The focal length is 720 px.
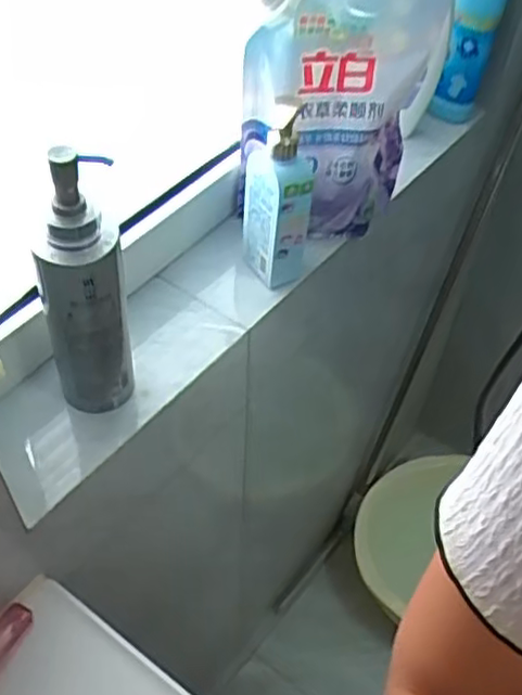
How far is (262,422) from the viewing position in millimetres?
978

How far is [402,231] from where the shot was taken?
102.5cm

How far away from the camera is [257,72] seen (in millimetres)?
737

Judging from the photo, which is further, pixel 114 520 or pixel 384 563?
pixel 384 563

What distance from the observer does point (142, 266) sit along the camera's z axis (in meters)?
0.764

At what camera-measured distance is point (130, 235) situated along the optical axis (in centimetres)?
72.9

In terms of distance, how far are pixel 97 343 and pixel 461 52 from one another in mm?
653

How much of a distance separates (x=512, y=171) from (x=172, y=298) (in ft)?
2.195

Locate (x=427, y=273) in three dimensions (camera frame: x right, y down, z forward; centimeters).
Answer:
(26.2, -11.5, 118.2)

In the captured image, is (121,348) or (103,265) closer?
(103,265)

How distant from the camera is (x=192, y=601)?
1.059 m

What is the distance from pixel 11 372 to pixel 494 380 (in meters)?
0.448

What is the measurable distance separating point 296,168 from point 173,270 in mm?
186

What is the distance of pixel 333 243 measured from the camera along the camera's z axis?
834 mm

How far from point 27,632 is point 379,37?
63.6 centimetres

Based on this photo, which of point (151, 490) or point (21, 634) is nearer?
point (21, 634)

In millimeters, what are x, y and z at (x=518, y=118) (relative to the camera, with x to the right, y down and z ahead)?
(370, -329, 1108)

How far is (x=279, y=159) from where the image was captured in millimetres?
697

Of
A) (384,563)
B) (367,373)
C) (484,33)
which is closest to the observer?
(484,33)

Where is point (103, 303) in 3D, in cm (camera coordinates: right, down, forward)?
(-12.1, -3.4, 54.8)

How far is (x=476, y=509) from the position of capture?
32.1 centimetres

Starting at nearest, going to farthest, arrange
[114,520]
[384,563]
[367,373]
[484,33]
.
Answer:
[114,520] → [484,33] → [367,373] → [384,563]

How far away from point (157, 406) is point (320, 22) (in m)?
0.396
